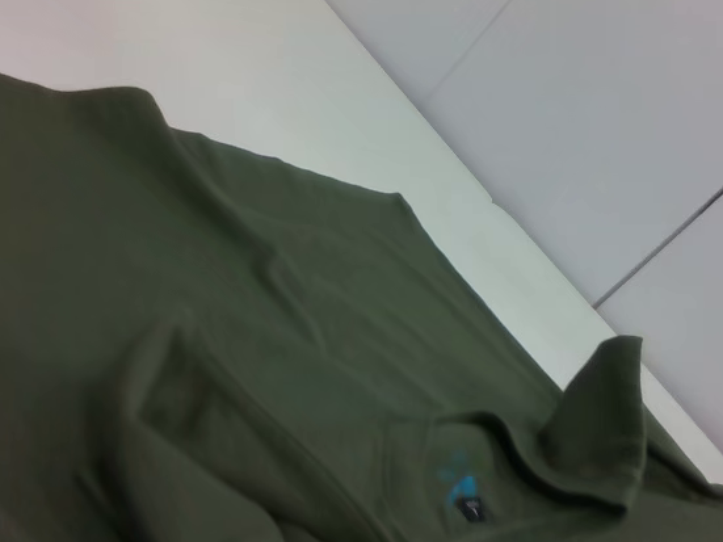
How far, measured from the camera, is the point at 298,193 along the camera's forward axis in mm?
591

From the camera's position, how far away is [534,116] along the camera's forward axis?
105.5cm

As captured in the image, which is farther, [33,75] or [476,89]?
[476,89]

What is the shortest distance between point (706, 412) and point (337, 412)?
63.5 centimetres

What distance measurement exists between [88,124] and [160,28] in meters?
0.219

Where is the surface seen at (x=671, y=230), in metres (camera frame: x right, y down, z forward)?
(0.362, -0.047, 0.944)

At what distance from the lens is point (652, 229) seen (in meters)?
0.955

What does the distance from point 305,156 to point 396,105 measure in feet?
1.414

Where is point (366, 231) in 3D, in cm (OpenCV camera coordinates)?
(0.4, -3.1, 63.2)

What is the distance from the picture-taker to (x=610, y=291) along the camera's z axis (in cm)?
97.8

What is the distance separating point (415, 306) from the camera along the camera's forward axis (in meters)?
0.582

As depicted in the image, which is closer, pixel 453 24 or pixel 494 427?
pixel 494 427

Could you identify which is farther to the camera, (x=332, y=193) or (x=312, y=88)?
(x=312, y=88)

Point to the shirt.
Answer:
(210, 301)

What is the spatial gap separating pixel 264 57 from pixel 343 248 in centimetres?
31.1

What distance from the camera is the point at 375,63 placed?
3.895ft

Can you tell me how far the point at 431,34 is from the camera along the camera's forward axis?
3.798 ft

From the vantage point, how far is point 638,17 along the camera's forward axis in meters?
0.989
